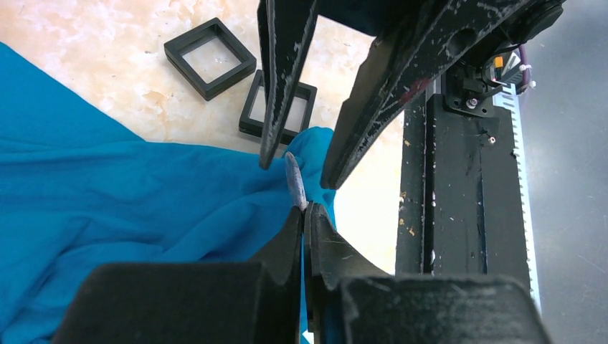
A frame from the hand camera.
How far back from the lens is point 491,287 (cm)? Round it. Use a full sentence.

The z-distance from the camera to point 491,287 is 3cm.

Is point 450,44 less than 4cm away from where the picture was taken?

No

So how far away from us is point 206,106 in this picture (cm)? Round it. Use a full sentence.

The camera is separated from point 206,106 by 33cm.

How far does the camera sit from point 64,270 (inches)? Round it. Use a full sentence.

From where the picture was taken, point 64,270 is about 9in away.

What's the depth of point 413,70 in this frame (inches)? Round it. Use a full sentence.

Looking through the camera, point 413,70 is about 4in away.

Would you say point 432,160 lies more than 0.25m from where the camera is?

Yes

